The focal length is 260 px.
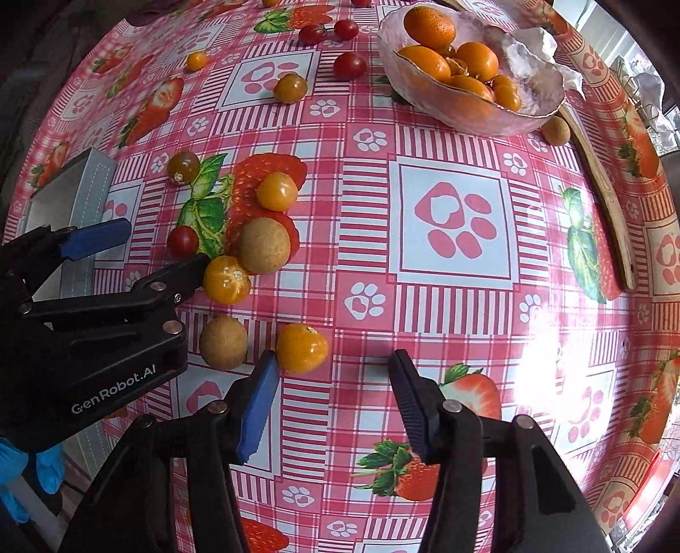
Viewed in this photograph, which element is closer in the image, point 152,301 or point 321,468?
point 152,301

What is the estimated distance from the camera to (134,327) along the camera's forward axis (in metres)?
0.069

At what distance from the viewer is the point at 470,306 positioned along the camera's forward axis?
0.124 metres

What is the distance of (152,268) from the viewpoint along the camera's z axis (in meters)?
0.144

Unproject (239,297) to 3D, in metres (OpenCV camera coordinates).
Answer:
(-0.046, 0.004, 0.121)

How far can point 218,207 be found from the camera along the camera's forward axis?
0.142m

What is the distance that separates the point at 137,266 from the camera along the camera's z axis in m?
0.146

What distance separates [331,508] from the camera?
4.74 inches

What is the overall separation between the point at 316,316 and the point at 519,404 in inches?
5.18

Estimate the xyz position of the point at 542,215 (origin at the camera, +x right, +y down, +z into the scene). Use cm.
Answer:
(13.3, -4.8, 12.2)

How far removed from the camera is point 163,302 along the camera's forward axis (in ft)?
0.285

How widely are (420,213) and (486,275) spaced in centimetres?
5.0

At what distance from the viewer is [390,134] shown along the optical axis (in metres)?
0.136

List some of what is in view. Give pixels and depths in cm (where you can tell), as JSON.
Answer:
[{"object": "glass bowl", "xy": [539, 108]}, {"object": "longan", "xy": [222, 343], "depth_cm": 11.2}, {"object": "orange fruit", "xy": [301, 348], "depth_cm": 11.3}]

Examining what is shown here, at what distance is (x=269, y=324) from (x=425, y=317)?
80 mm

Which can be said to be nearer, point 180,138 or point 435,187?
point 435,187

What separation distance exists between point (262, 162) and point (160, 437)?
15.0 cm
